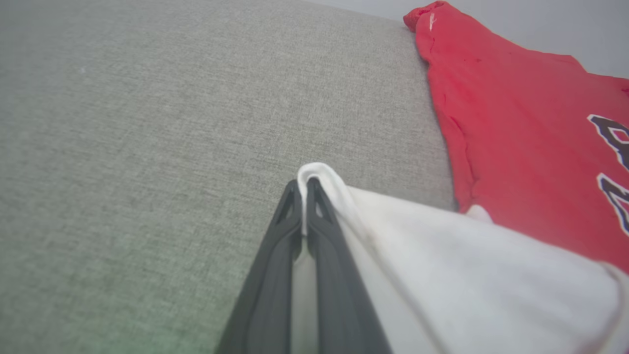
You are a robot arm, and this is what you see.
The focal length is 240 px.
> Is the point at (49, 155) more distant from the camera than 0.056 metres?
Yes.
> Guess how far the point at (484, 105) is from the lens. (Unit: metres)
0.160 metres.
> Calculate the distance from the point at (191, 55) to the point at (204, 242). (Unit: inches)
5.4 inches.
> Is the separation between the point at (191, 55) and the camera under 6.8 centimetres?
No.
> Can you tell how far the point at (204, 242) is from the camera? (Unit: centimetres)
9.1 centimetres.
